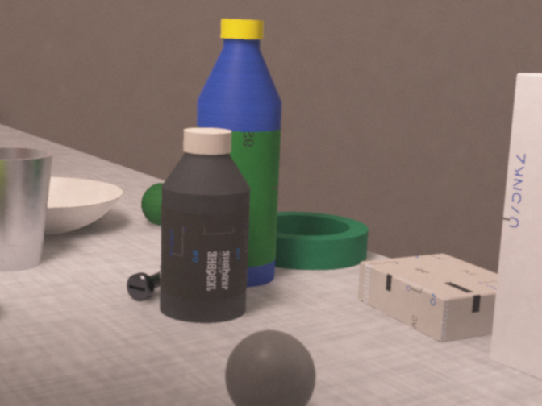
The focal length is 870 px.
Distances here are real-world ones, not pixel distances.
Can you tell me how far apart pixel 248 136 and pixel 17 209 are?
0.176 meters

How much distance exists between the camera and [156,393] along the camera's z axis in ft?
1.429

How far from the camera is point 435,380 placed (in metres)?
0.470

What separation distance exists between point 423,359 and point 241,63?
0.781ft

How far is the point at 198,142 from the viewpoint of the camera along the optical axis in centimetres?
53.4

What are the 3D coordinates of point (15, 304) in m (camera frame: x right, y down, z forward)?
(-0.166, 0.066, 0.562)

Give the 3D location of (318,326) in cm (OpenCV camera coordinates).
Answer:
(2.9, 7.7, 54.7)

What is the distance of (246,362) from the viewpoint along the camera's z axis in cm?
39.4

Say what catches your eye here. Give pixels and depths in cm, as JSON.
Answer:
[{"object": "cup", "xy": [10, 204], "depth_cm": 61.9}, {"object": "box", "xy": [431, 295], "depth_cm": 53.2}, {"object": "ball", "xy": [270, 370], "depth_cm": 39.0}]

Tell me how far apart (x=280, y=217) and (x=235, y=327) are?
0.745 feet

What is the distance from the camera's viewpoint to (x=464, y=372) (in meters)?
0.483

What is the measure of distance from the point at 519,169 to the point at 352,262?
23.4 cm

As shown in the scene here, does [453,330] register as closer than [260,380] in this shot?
No

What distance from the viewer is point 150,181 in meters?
1.028

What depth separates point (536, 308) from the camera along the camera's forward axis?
1.560 feet

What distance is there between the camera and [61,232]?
0.748 meters

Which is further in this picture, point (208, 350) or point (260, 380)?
point (208, 350)
